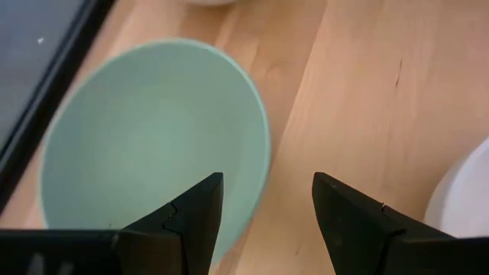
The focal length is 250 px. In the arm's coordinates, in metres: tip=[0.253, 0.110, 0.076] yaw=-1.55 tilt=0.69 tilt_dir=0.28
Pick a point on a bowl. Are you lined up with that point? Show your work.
Bowl: pixel (160, 124)
Going straight down, the gripper lands at: (283, 198)
Offset right in the picture ≈ -0.079 m
Offset up in the picture ≈ 0.048 m
Picture right, in the arm's axes = (cos(yaw), sin(yaw)) = (cos(-1.55), sin(-1.55)) = (0.021, -1.000)
Picture up, in the arm's axes = (-sin(yaw), cos(yaw)) = (1.000, 0.021)
Move = offset right × picture right + offset up × picture up = -0.079 × (0.021, -1.000) + 0.048 × (1.000, 0.021) = (0.046, 0.080) m
Goal = tip + move = (0.253, 0.110) + (0.046, 0.080) = (0.299, 0.190) m
Distance to move = √(0.046² + 0.080²) = 0.092 m
Lined up (within 0.02 m)? 0.092 ≥ 0.02, so no
